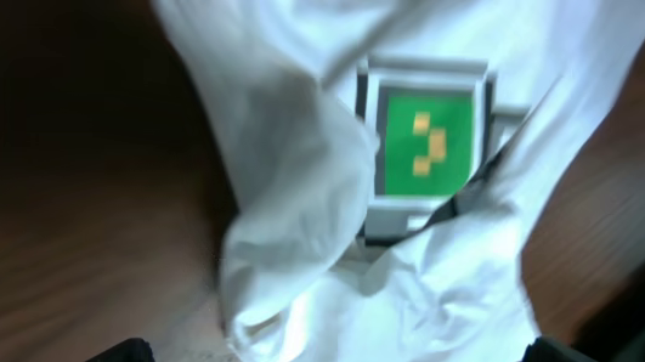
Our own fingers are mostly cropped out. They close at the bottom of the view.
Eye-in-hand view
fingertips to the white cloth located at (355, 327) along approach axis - 4.1in.
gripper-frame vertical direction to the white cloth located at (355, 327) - Down.
